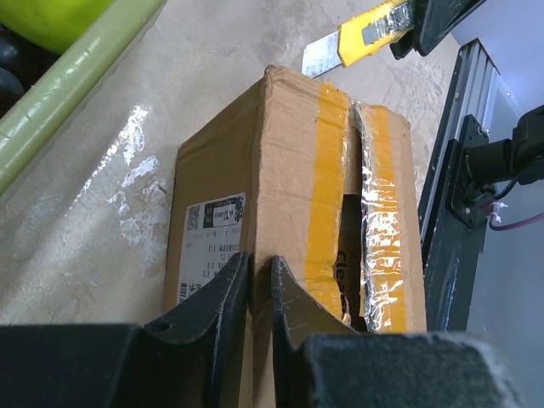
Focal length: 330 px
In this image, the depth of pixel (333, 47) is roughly 19 centimetres.
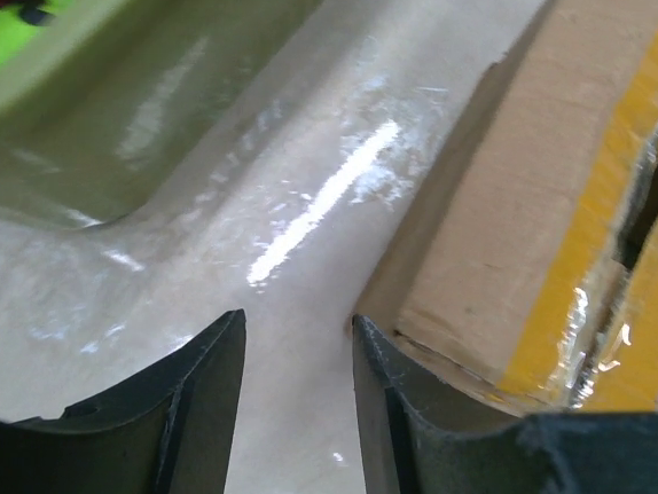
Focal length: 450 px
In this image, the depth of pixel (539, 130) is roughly 15 centimetres.
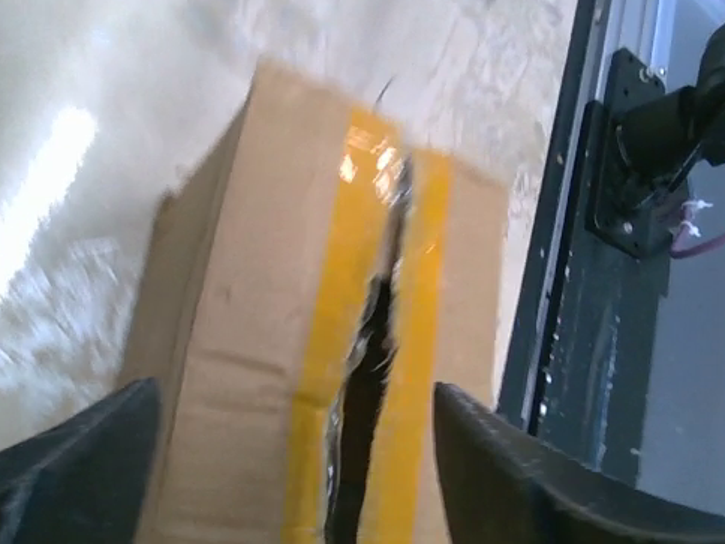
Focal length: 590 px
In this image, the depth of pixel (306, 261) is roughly 18 centimetres.
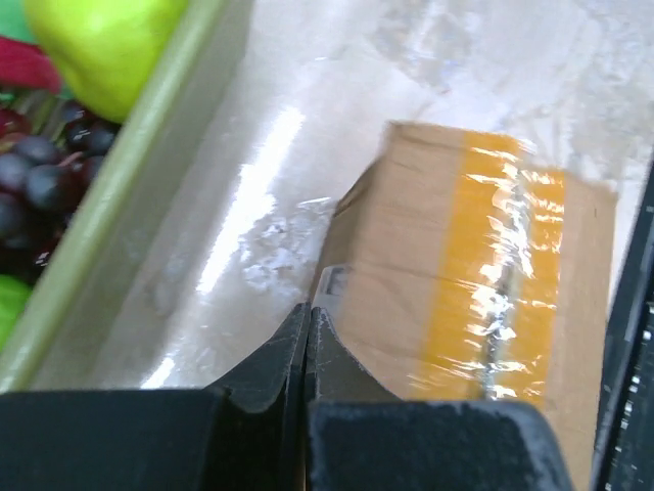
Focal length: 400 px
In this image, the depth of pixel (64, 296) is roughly 10 centimetres.
